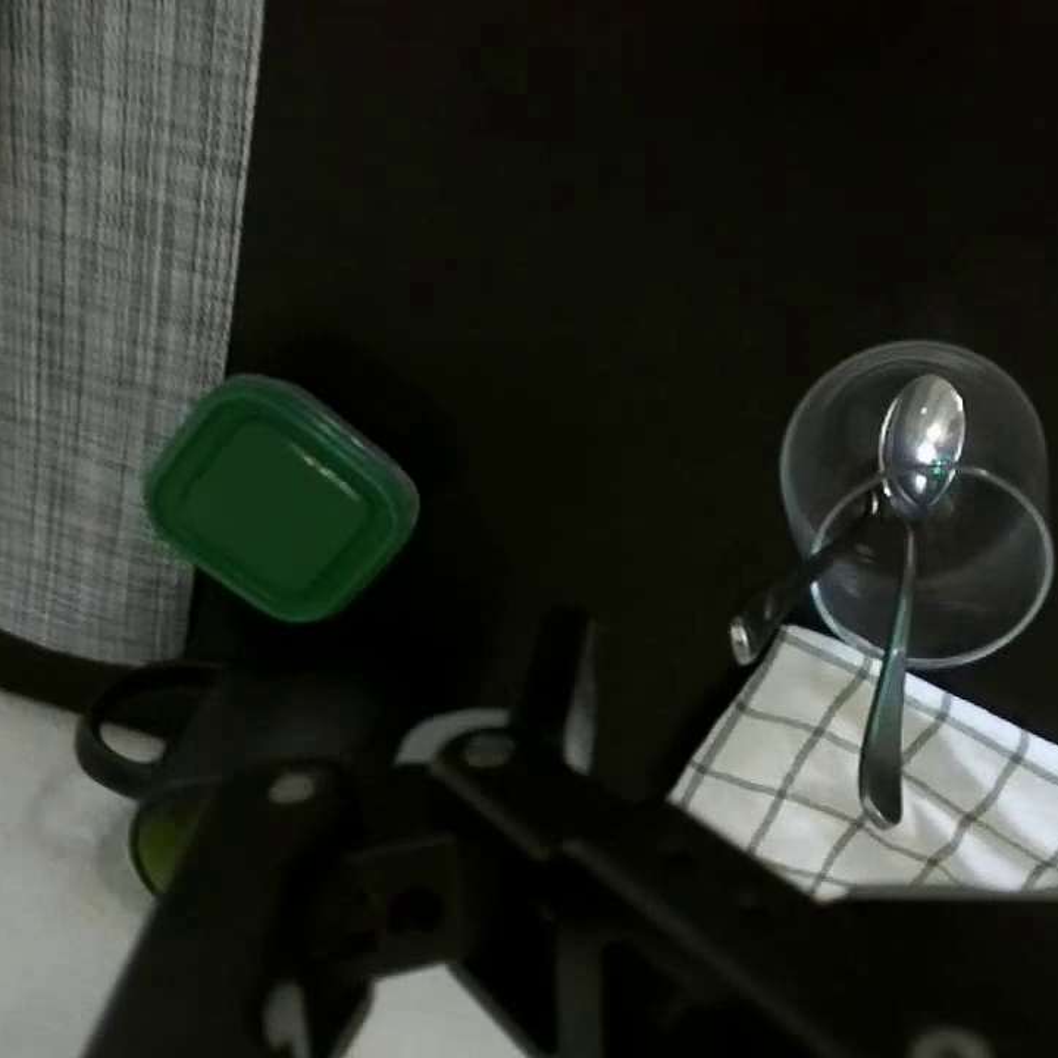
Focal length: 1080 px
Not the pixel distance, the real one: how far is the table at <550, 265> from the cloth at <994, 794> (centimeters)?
28.3 cm.
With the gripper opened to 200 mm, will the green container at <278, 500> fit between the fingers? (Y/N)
Y.
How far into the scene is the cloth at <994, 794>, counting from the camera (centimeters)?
45.8 cm.
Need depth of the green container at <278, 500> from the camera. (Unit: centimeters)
41.1 cm.
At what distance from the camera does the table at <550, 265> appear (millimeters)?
392 mm.
